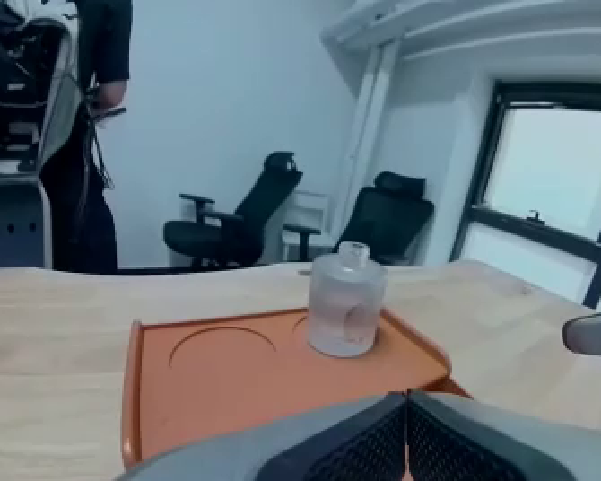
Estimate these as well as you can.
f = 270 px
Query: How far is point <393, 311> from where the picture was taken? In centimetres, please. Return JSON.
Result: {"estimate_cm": 44.6}
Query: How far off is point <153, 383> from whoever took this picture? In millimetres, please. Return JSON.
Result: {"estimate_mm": 169}
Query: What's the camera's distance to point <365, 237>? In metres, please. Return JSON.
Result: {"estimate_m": 1.573}
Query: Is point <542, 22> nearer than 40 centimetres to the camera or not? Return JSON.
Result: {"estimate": false}
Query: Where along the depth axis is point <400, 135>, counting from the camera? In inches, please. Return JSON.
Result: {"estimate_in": 70.2}
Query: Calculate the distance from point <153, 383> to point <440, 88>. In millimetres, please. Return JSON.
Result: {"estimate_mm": 1926}
